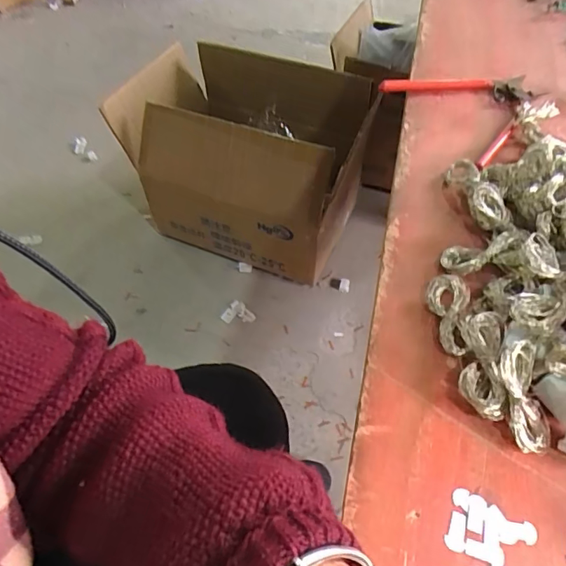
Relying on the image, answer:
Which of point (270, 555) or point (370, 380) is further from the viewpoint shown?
point (370, 380)

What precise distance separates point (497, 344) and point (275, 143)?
0.59 metres

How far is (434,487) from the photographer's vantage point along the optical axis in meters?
0.24

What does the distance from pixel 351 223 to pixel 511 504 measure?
2.868ft

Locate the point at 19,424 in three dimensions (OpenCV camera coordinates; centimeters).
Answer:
(-13.5, 7.3, 24.1)

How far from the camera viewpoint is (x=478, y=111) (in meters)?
0.43

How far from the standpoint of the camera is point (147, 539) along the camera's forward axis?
0.652 feet

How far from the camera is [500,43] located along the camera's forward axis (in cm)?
53.5

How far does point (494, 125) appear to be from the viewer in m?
0.42

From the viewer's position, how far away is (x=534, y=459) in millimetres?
248

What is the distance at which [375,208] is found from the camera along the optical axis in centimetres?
114.3

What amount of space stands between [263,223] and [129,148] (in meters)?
0.31

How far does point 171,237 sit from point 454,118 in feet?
2.49

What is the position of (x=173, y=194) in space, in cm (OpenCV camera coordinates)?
(-22.1, -17.9, 94.6)

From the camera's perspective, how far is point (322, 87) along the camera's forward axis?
3.015ft

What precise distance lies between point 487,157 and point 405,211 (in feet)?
0.30

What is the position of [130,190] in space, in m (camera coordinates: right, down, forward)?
(-0.379, -0.231, 1.167)

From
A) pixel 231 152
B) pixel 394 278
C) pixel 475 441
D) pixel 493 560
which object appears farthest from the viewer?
pixel 231 152

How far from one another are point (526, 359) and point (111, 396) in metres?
0.23

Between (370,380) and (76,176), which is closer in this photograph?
(370,380)

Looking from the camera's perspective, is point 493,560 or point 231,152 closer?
point 493,560

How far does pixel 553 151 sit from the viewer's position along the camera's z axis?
34.8 cm

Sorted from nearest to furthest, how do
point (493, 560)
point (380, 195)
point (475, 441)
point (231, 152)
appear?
point (493, 560) → point (475, 441) → point (231, 152) → point (380, 195)
